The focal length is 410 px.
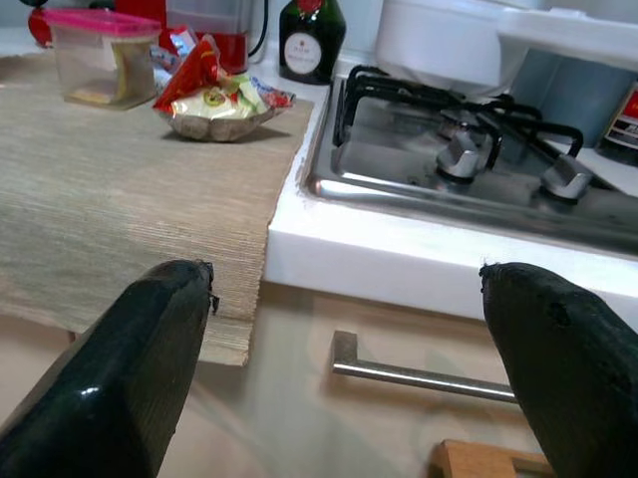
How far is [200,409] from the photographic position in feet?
1.001

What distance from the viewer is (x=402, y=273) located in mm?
213

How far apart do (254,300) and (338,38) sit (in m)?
0.500

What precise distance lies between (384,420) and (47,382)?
0.273 metres

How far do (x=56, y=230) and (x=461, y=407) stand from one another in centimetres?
26.8

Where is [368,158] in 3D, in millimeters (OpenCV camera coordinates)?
(35, -53, 282)

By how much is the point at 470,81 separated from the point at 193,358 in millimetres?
465

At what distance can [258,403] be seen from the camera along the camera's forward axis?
0.295m

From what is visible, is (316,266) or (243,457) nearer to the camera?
(316,266)

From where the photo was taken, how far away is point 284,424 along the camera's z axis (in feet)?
1.000

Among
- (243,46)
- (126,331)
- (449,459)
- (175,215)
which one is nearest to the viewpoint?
(126,331)

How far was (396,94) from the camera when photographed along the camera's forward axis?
1.314 ft

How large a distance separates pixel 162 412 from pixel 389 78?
0.494m

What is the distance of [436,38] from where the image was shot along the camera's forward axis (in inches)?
17.47

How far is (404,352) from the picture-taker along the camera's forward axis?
253 millimetres

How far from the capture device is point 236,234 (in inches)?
7.85

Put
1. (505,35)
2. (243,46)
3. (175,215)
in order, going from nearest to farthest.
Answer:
(175,215) → (505,35) → (243,46)

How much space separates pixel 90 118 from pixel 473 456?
378 millimetres

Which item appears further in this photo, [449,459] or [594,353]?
[449,459]

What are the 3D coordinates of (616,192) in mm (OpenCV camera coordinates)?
(230, -32, 310)

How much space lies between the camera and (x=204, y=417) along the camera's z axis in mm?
309

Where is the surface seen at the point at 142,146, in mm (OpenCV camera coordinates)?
(-119, -59, 272)

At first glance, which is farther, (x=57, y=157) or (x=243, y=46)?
(x=243, y=46)
